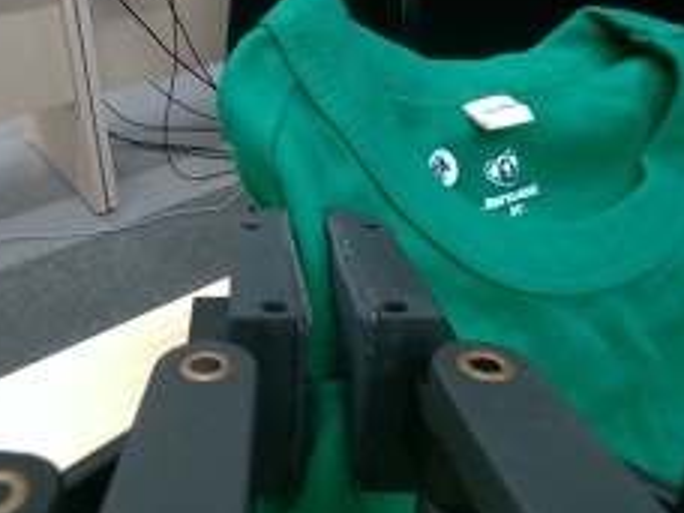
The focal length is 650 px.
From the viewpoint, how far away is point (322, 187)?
138mm

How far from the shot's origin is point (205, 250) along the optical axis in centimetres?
157.5

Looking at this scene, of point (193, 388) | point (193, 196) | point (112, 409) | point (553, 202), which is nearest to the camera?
point (193, 388)

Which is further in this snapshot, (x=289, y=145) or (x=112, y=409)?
(x=112, y=409)

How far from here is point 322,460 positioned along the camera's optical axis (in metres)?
0.10

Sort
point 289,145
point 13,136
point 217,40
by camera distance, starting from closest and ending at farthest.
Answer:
point 289,145, point 217,40, point 13,136

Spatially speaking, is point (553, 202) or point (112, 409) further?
point (112, 409)

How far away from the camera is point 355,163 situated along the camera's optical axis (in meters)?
0.15

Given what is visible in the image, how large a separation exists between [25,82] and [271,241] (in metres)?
1.45

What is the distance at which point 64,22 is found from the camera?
1.31 m

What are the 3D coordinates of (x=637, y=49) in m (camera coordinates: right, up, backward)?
(0.091, 0.065, -0.214)

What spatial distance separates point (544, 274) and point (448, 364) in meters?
0.11

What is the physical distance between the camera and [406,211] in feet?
0.50

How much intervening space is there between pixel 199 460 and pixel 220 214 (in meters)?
1.68

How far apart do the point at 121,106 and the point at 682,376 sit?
2185 millimetres

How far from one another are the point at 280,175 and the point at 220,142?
1941 millimetres

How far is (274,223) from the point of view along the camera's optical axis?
11.8 cm

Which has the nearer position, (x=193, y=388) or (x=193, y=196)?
(x=193, y=388)

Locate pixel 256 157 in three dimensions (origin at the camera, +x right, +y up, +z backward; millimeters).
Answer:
(-18, 21, -134)

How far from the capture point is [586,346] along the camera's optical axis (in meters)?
0.18

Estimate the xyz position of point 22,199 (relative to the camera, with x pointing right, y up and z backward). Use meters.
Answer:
(-0.888, 0.157, -1.702)

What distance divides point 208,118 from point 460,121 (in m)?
2.03

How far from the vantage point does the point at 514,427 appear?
0.214 ft
